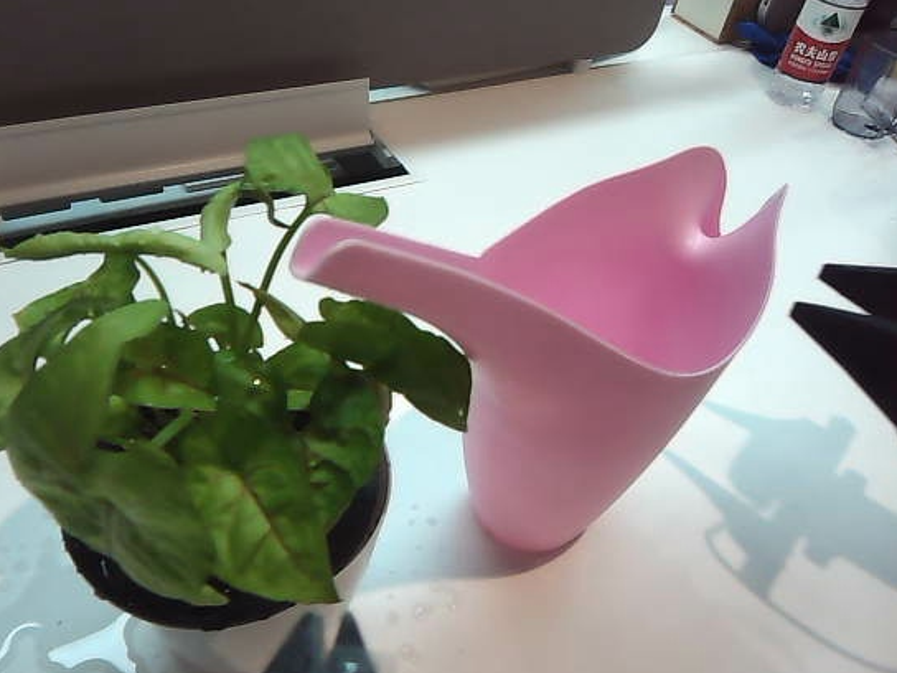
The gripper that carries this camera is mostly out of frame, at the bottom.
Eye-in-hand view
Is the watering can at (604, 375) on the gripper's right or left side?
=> right
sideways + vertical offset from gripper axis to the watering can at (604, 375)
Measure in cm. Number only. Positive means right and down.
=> 8.7, 7.6
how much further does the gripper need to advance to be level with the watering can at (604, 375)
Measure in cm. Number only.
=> 19.0
